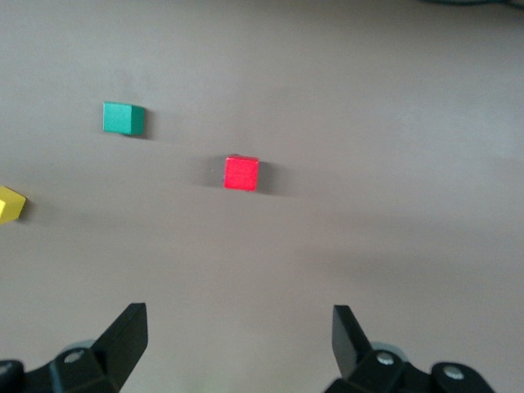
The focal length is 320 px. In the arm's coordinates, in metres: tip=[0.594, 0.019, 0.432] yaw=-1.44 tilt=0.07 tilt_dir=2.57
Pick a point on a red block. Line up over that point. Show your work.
Red block: at (241, 172)
Where the gripper would land: (266, 190)
Error right in the picture ≈ -0.038 m
Error up in the picture ≈ 0.041 m
Picture right, in the arm's axes = (cos(yaw), sin(yaw)) = (cos(-1.44), sin(-1.44)) = (0.130, -0.991)
Picture up, in the arm's axes = (-sin(yaw), cos(yaw)) = (0.991, 0.130)
Move = error right × picture right + error up × picture up = -0.038 × (0.130, -0.991) + 0.041 × (0.991, 0.130) = (0.036, 0.043) m
Goal = tip + move = (0.594, 0.019) + (0.036, 0.043) = (0.630, 0.062) m
Distance to move = √(0.036² + 0.043²) = 0.056 m
Lined up before the move (within 0.02 m)? 0.056 ≥ 0.02, so no
